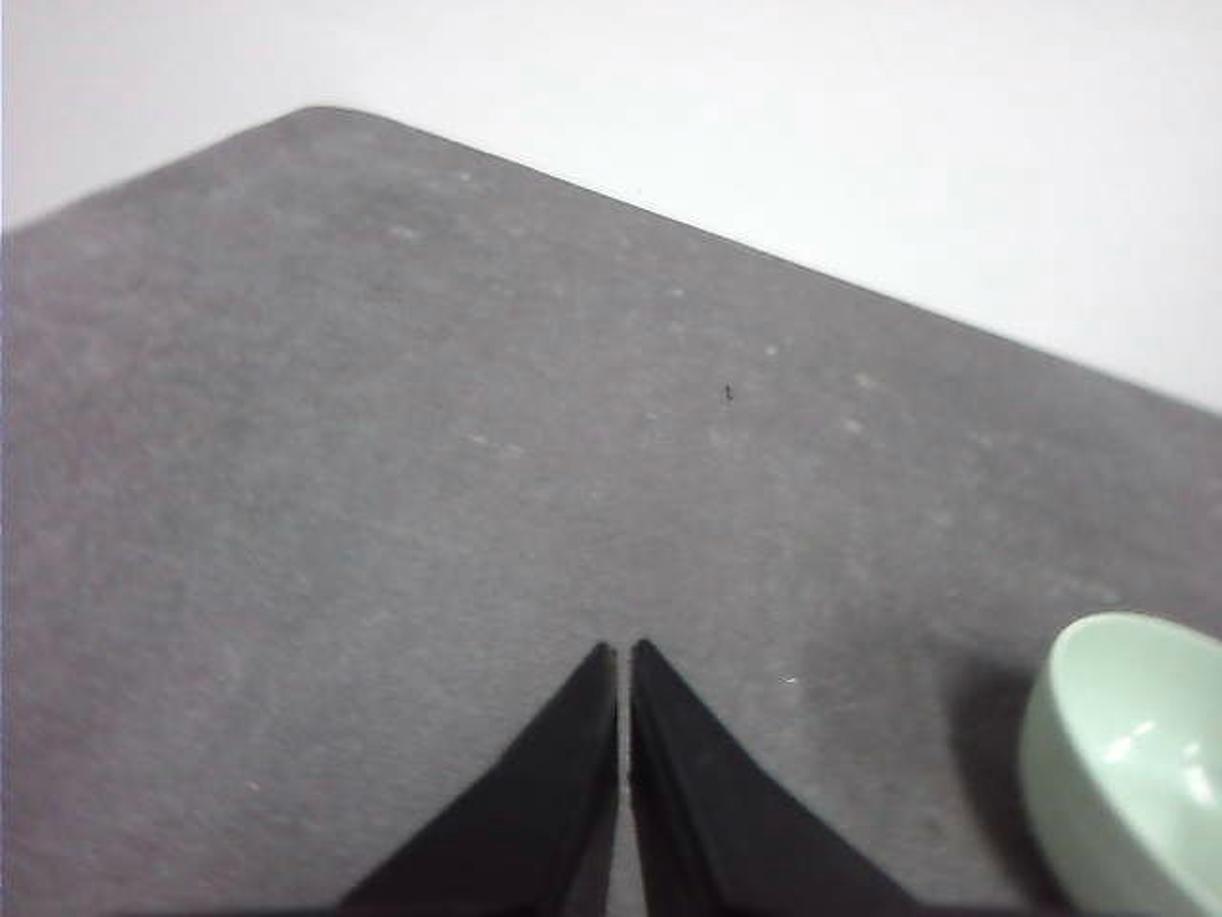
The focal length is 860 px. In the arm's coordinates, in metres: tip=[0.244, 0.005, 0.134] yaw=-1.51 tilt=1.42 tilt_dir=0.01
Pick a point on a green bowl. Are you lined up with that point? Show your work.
Green bowl: at (1131, 761)
Going straight down, the gripper lands: below the image
Gap right in the image ≈ 0.218 m
Gap up in the image ≈ 0.124 m
Image right, in the arm's axes = (cos(yaw), sin(yaw)) = (cos(-1.51), sin(-1.51)) = (0.061, -0.998)
Image up, in the arm's axes = (-sin(yaw), cos(yaw)) = (0.998, 0.061)
Move = gap right × image right + gap up × image up = 0.218 × (0.061, -0.998) + 0.124 × (0.998, 0.061) = (0.137, -0.210) m
Target = tip + move = (0.244, 0.005) + (0.137, -0.210) = (0.381, -0.205) m
Distance to move = √(0.137² + (-0.210)²) = 0.251 m
Lined up (within 0.02 m)? 0.251 ≥ 0.02, so no
